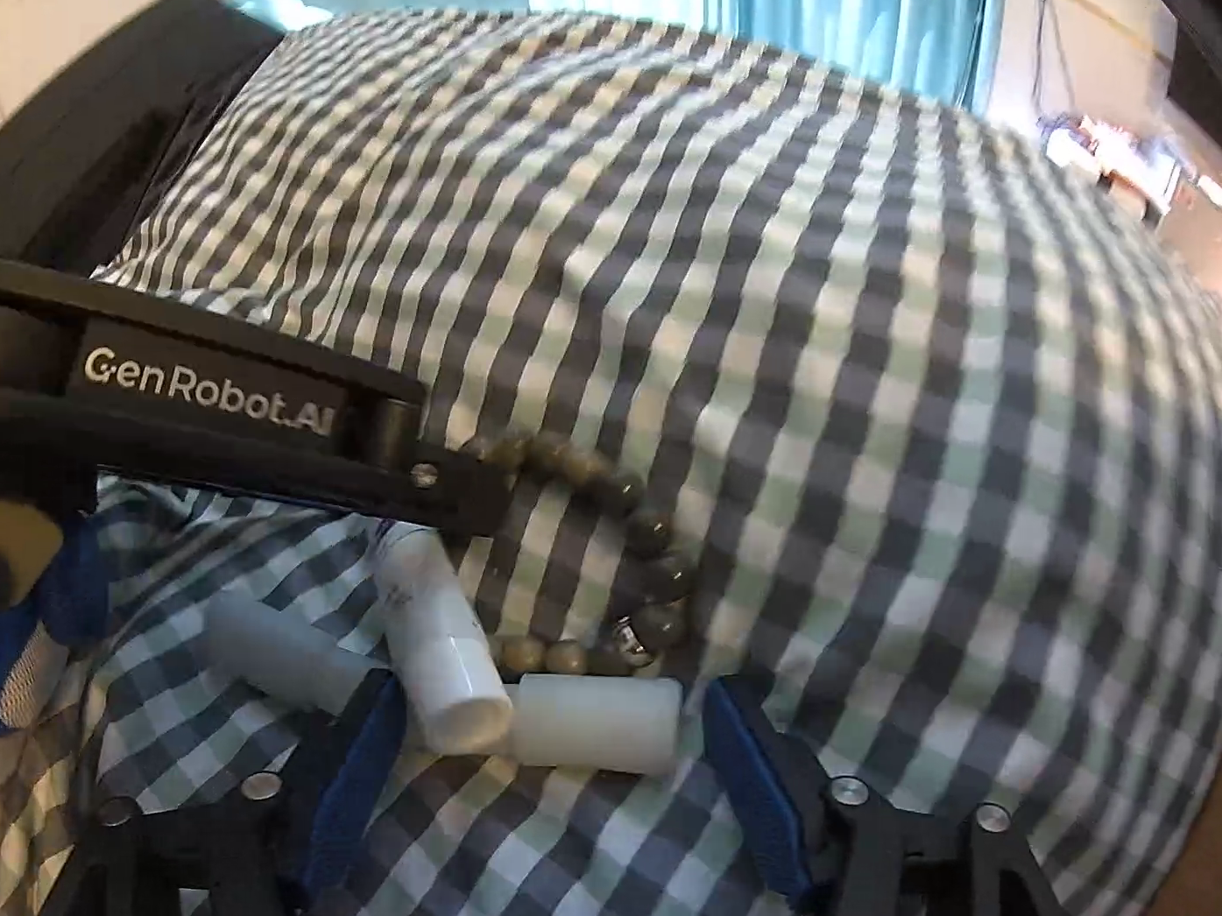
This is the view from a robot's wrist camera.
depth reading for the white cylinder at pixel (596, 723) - 4.3 in
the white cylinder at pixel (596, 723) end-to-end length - 1.4 in
